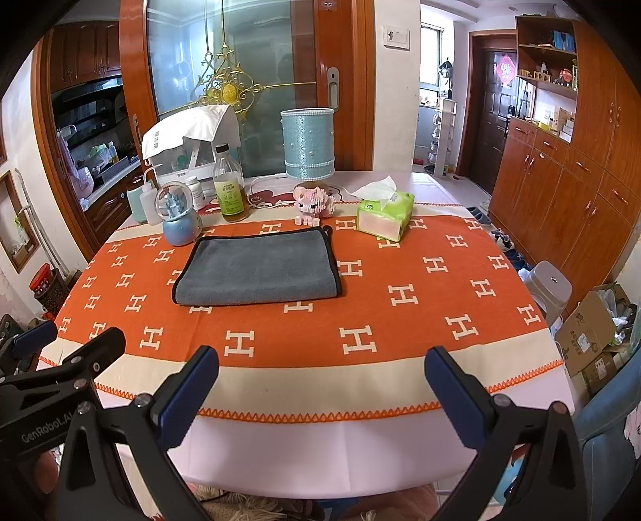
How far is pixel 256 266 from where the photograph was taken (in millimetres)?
448

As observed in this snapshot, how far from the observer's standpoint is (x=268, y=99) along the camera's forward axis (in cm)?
66.3

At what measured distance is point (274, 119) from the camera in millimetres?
722

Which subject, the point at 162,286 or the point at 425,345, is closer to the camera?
the point at 425,345

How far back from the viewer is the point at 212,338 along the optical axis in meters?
0.346

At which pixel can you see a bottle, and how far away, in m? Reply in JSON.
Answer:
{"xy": [230, 186], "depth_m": 0.517}

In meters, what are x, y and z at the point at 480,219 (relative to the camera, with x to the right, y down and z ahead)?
(1.492, -0.533, 1.900)

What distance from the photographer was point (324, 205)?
537 mm

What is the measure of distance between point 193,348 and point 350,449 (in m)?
0.268

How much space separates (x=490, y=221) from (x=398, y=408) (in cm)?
232.1

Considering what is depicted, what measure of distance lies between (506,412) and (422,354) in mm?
279

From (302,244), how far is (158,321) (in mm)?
318

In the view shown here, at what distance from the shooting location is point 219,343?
1.119 feet

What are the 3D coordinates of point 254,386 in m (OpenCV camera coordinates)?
(-0.089, 0.147, 0.294)

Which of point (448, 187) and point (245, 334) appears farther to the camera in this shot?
point (448, 187)

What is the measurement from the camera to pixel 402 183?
73.2 cm

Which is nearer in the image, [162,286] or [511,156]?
[162,286]

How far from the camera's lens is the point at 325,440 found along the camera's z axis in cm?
24.3
